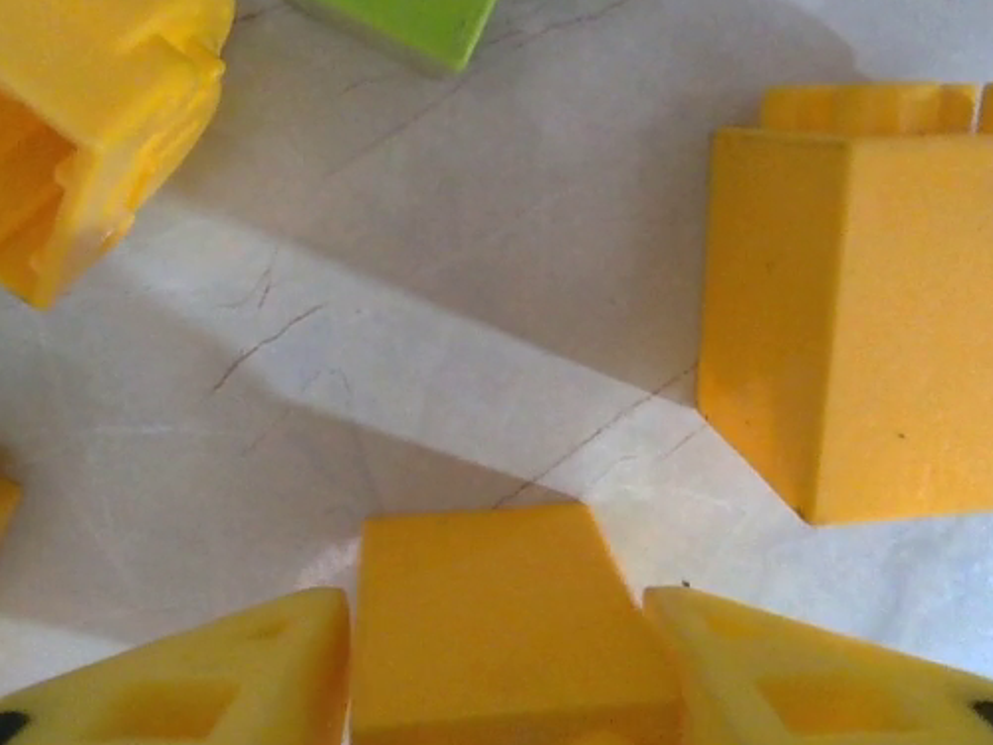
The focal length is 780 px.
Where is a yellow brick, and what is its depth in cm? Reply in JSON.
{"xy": [514, 682], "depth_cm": 7.4}
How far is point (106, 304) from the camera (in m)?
0.10
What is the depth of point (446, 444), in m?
0.10
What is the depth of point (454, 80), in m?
0.09
